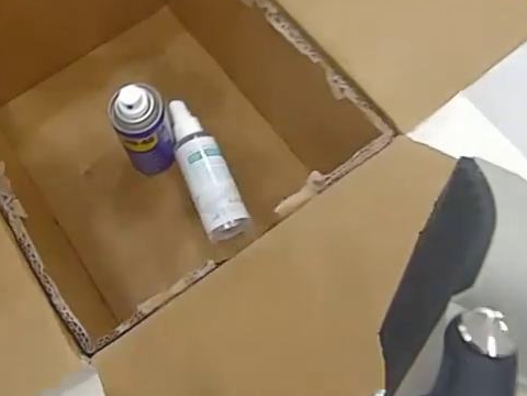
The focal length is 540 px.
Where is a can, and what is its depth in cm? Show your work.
Location: (138, 129)
Edges: (120, 140), (168, 116)
Size in pixels = sqrt((168 - 120)**2 + (140 - 116)**2) = 54 px
True size ~ 4.2 cm
Depth = focal length * true size / size in pixels = 540 * 4.2 / 54 = 42.0 cm
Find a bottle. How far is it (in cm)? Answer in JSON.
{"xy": [206, 173], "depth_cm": 45.5}
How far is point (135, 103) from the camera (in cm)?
40.7
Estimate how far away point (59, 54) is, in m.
0.544
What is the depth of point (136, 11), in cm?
56.5
